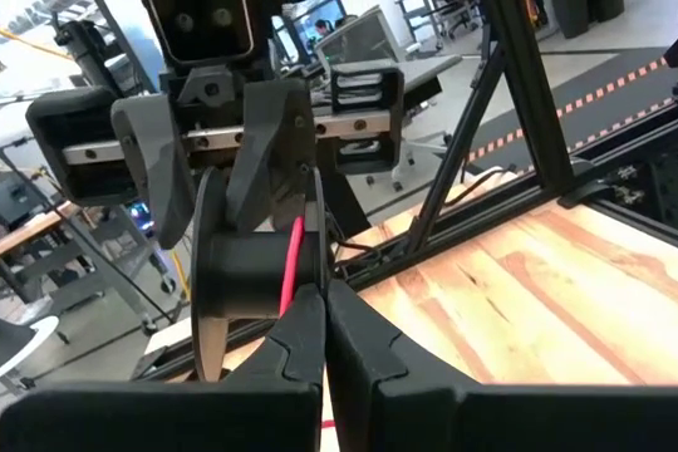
- Could you tell me the side and height adjustment to line the gripper up with the reel at [247, 276]? Tell me briefly.
- 22 mm left and 1 mm up.
- What distance along the pointing axis separates the jaws from the reel at [247, 276]? Tell me briefly.
- It's 12 mm.
